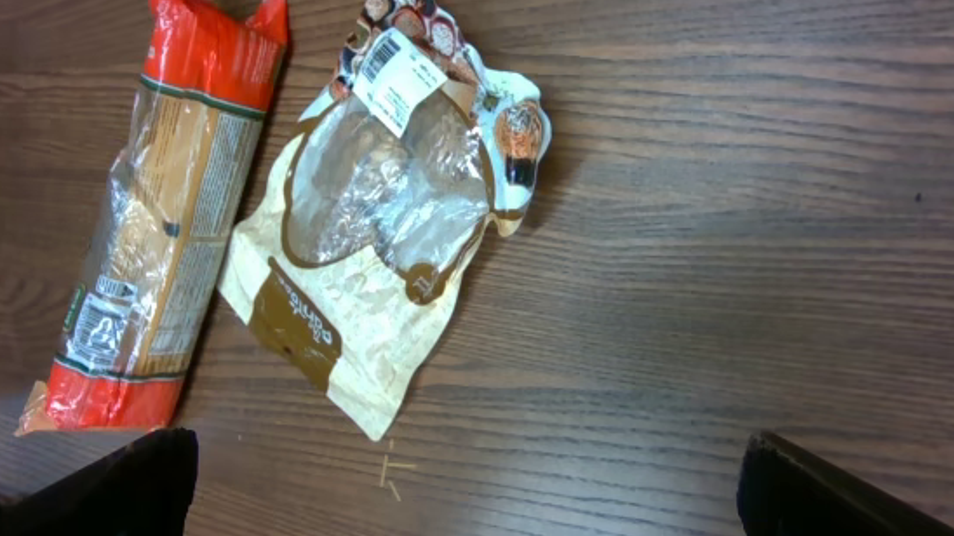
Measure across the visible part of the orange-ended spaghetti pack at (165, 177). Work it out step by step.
Actual size ≈ 26.6 cm
Edges: (108, 426), (206, 2)
Apparent size = √((206 - 108)² + (426 - 2)²) = 435 px
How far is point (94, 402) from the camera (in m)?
0.348
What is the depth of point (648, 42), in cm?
26.1
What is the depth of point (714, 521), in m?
0.268
